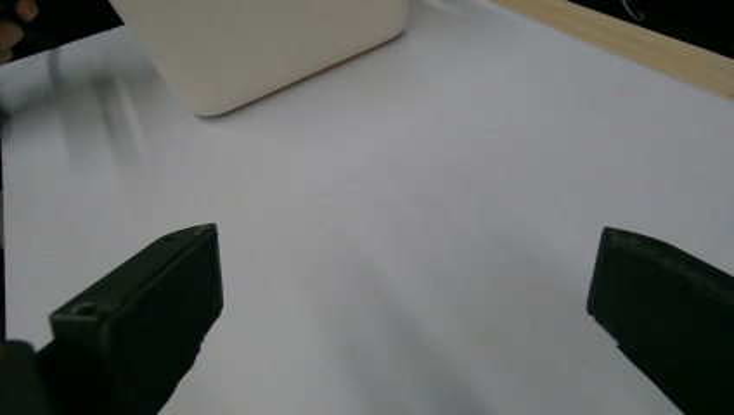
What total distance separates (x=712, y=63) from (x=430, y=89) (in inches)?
9.93

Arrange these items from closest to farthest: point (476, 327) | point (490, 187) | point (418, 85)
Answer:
1. point (476, 327)
2. point (490, 187)
3. point (418, 85)

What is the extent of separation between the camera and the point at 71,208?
0.964 ft

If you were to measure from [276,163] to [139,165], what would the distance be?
0.122 meters

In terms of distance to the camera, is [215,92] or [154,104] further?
[154,104]

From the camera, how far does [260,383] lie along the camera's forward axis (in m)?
0.195

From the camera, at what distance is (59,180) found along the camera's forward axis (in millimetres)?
316

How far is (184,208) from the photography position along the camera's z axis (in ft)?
0.916

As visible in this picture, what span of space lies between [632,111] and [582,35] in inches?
5.98

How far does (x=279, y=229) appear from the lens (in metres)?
0.256

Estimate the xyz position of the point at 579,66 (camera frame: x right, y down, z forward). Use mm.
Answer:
(188, -124, 330)

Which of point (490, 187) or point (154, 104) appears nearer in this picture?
point (490, 187)

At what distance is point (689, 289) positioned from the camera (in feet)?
0.214

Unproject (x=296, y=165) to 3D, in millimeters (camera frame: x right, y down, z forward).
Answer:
(-54, -33, 293)

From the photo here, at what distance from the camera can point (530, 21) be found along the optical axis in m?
0.386

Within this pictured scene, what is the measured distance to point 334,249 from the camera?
0.240 meters

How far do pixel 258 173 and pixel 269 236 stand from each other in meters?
0.062

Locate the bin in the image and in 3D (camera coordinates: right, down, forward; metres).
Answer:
[260, 44], at (-0.087, -0.134, 0.308)
